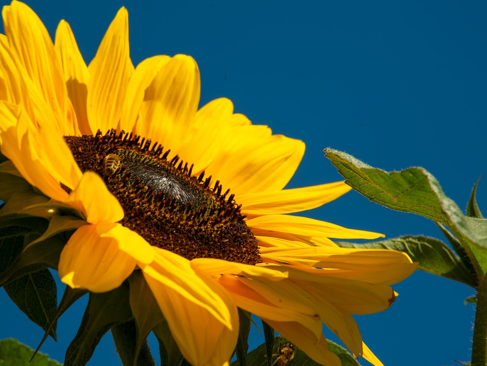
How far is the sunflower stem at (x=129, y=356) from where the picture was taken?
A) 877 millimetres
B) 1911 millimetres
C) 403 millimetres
C
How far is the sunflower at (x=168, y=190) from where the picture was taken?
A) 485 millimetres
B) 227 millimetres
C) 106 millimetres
A
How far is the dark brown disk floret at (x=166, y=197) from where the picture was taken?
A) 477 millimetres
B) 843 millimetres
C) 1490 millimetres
A
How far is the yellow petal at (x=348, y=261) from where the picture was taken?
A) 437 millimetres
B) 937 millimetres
A
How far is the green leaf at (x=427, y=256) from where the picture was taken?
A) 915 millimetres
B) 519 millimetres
B
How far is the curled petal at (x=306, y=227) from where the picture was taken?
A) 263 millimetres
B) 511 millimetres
B
